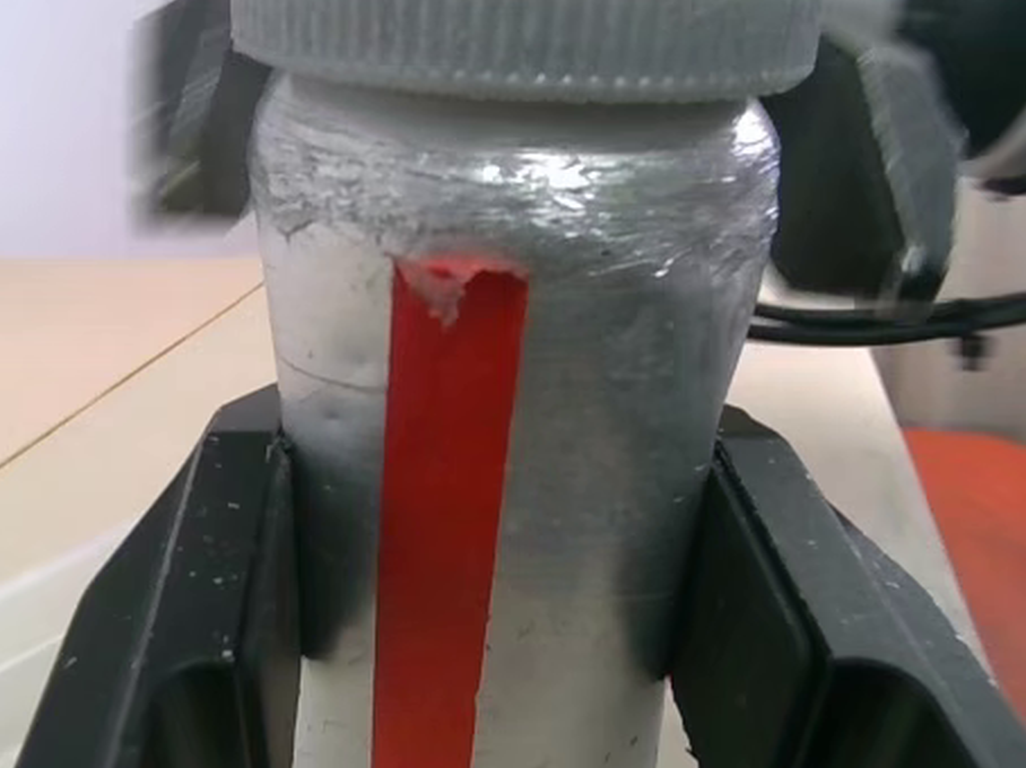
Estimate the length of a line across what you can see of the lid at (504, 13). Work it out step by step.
Actual size ≈ 4.3 cm
Opposite edges: (232, 6), (819, 23)
Size in the image = √((819 - 232)² + (23 - 6)²) = 587 px
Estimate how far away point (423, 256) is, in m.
0.062
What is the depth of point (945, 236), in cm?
7.4
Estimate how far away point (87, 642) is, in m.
0.062
